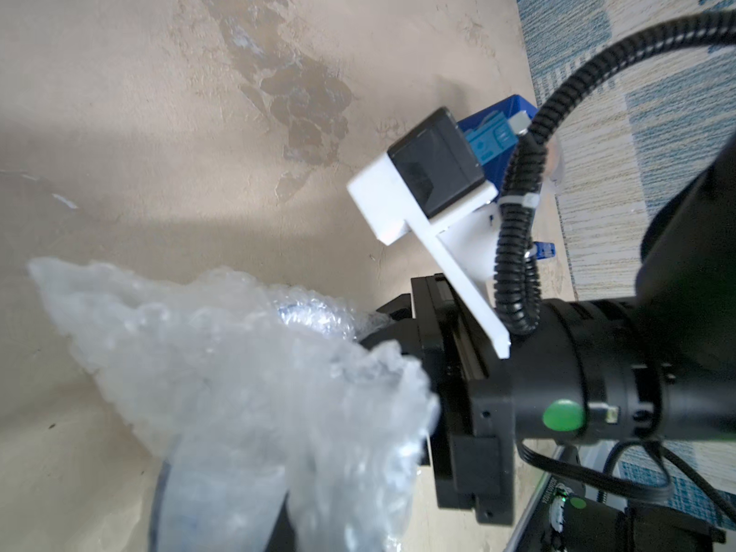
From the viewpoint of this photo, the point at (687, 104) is 494mm away.
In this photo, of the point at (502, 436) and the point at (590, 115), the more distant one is the point at (590, 115).
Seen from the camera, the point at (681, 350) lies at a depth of 122mm.
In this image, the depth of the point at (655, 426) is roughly 122mm.
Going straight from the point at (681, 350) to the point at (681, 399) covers 15mm.
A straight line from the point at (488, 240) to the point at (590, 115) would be 583mm long.
